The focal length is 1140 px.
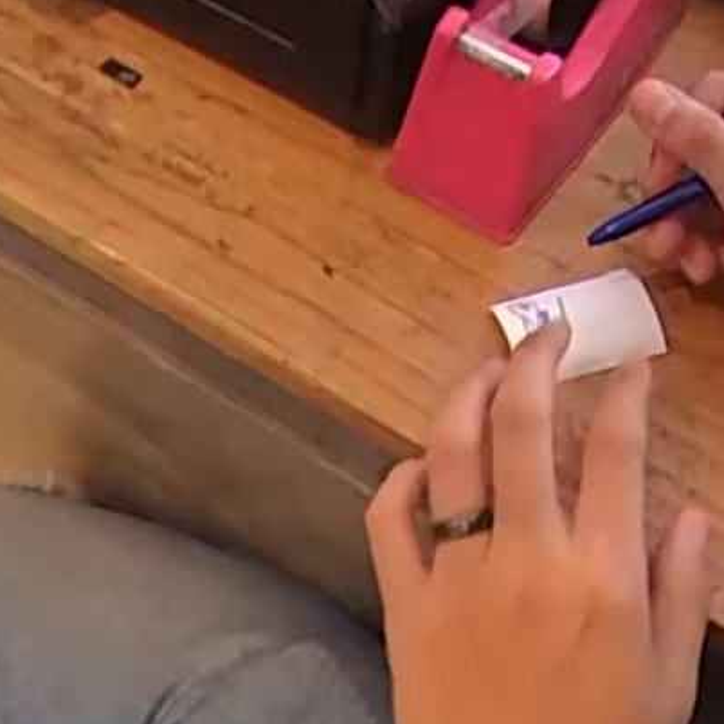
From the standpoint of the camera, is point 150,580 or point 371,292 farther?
point 150,580

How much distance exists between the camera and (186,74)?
0.46 metres

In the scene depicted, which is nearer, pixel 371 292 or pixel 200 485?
pixel 371 292

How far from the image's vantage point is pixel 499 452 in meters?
0.34

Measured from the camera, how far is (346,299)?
1.364ft

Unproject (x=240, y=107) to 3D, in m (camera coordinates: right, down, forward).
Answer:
(-0.049, -0.103, 0.453)

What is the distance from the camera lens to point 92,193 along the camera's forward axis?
0.43m

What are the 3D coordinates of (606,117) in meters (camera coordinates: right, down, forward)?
(0.099, -0.098, 0.453)

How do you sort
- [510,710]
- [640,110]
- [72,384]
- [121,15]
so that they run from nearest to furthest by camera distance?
[510,710]
[640,110]
[121,15]
[72,384]

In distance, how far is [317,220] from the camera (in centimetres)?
43.2

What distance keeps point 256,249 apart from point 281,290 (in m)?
0.02

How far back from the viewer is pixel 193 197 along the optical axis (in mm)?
433

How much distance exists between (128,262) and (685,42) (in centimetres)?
26.1

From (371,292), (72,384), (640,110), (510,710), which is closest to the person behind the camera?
(510,710)

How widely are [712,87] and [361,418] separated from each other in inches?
6.60

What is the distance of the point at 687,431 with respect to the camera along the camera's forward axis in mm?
405

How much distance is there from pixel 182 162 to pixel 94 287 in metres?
0.06

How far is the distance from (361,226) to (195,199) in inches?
2.54

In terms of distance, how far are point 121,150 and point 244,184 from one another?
5.1 centimetres

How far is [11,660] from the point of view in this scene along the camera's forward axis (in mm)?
541

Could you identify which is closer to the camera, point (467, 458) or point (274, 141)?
point (467, 458)

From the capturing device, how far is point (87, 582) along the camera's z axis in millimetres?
559

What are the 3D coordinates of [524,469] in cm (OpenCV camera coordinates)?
(4.8, 3.2, 34.1)
